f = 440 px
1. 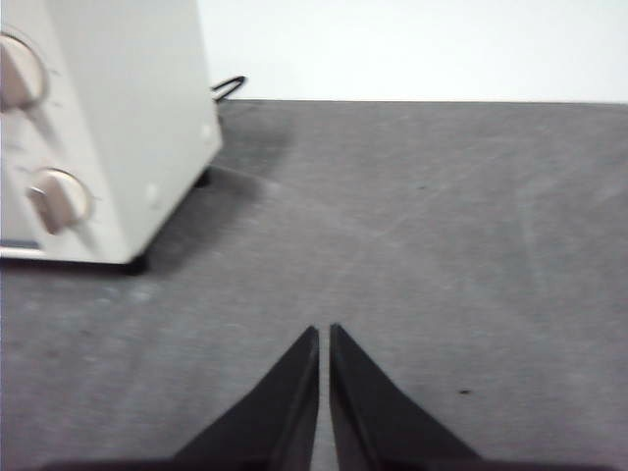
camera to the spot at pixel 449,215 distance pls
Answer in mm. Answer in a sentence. The image puts the spot at pixel 449,215 at a depth of 395 millimetres.
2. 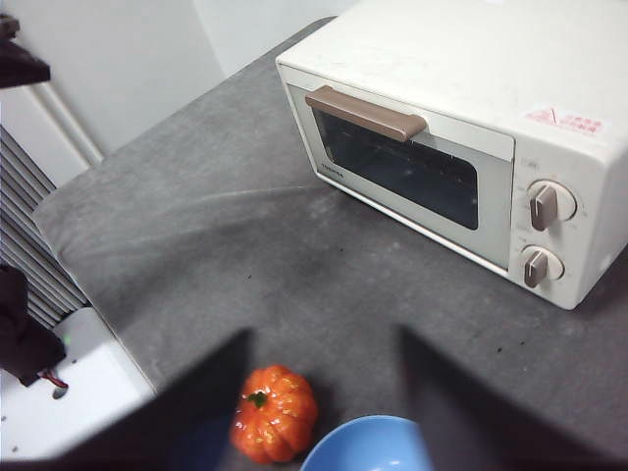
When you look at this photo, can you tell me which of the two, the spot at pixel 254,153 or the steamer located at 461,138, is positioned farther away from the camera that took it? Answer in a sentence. Depth comparison of the spot at pixel 254,153 and the steamer located at 461,138: the farther is the spot at pixel 254,153.
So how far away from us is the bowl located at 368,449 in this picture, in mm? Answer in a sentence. The camera sees the bowl located at 368,449 at a depth of 363 millimetres.
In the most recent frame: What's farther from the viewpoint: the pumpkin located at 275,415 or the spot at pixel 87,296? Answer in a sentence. Of the pumpkin located at 275,415 and the spot at pixel 87,296, the one farther from the camera is the spot at pixel 87,296.
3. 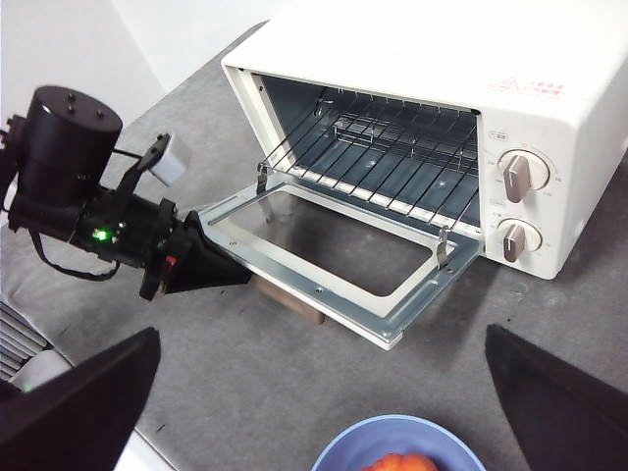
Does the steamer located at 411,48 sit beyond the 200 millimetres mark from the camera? Yes
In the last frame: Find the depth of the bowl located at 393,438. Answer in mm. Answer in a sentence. The z-distance from the camera to the bowl located at 393,438 is 342 millimetres.
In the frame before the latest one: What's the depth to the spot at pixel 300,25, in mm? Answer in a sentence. Along the camera's viewing axis, the spot at pixel 300,25 is 974 millimetres out.
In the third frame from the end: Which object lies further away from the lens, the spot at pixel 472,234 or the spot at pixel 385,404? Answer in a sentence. Ranking the spot at pixel 472,234 and the spot at pixel 385,404 by depth, the farther comes out as the spot at pixel 472,234.
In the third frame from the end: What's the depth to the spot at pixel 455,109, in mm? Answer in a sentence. The depth of the spot at pixel 455,109 is 634 millimetres.
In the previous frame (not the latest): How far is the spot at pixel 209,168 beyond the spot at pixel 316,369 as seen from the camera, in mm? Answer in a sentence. Seen from the camera, the spot at pixel 209,168 lies further off than the spot at pixel 316,369 by about 293 millimetres.
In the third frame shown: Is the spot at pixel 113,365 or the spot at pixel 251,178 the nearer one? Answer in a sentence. Of the spot at pixel 251,178 and the spot at pixel 113,365, the one nearer the lens is the spot at pixel 113,365.
